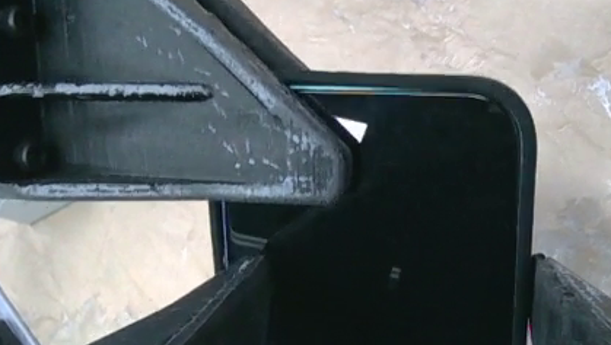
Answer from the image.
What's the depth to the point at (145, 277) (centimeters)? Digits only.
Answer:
45.7
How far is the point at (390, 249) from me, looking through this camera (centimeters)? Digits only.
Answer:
14.1
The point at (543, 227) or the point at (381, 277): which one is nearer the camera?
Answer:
point at (381, 277)
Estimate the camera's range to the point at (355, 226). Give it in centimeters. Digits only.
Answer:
14.3
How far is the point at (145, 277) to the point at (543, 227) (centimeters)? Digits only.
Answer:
28.5
